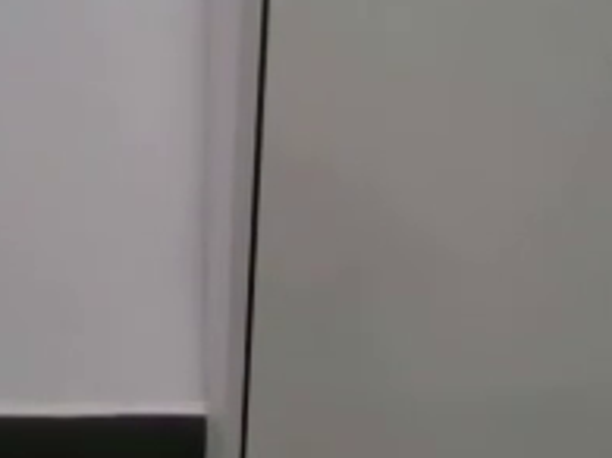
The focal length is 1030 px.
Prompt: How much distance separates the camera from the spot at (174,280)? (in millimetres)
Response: about 714 mm

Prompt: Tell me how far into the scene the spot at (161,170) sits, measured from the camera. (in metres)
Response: about 0.665 m

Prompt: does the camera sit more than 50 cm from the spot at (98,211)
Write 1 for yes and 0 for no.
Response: 1

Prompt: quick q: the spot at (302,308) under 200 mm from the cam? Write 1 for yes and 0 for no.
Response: 0

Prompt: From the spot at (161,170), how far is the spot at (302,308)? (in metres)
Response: about 0.250 m

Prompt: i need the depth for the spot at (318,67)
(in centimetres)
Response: about 38.1 cm

